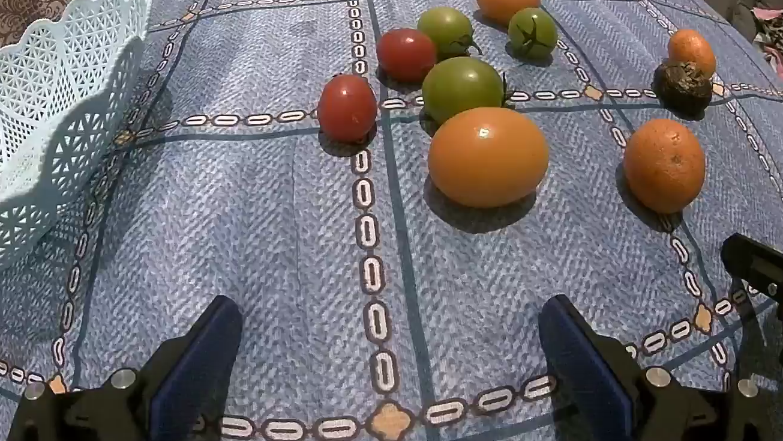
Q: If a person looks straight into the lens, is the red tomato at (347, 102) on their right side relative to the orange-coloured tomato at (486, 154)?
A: Yes
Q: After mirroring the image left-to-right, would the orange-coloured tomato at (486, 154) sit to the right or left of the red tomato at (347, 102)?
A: Left
